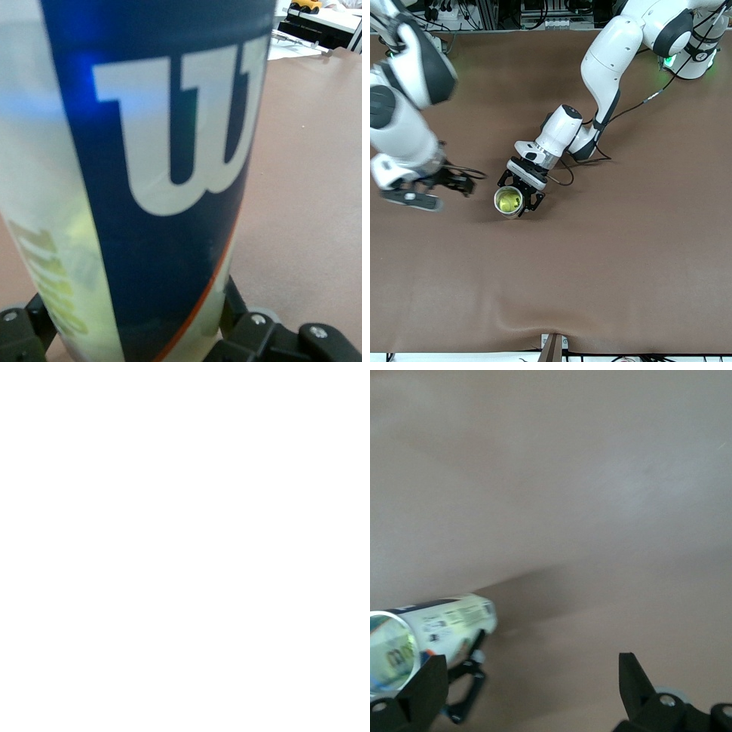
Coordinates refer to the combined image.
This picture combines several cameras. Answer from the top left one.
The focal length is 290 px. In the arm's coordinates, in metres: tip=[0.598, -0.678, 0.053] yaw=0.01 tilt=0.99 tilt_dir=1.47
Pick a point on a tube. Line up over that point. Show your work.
Tube: at (144, 151)
Going straight down, the gripper lands at: (134, 336)
Offset right in the picture: about -0.010 m, ignoring height (the point only appears right of the landing spot because of the viewpoint)
Offset up in the picture: about -0.032 m, ignoring height (the point only appears above the landing spot because of the viewpoint)
Picture right, in the arm's axes = (cos(yaw), sin(yaw)) = (cos(0.01), sin(0.01)) = (1.000, 0.010)
Picture up, in the arm's axes = (-sin(yaw), cos(yaw)) = (-0.010, 1.000)
Move = offset right * picture right + offset up * picture up = -0.010 * (1.000, 0.010) + (-0.032) * (-0.010, 1.000) = (-0.010, -0.032) m
Target = tip + move = (0.598, -0.678) + (-0.010, -0.032) = (0.588, -0.710) m
Length of the move = sqrt((-0.010)^2 + (-0.032)^2) = 0.034 m
Lined up already (within 0.02 m)? 0.034 >= 0.02, so no
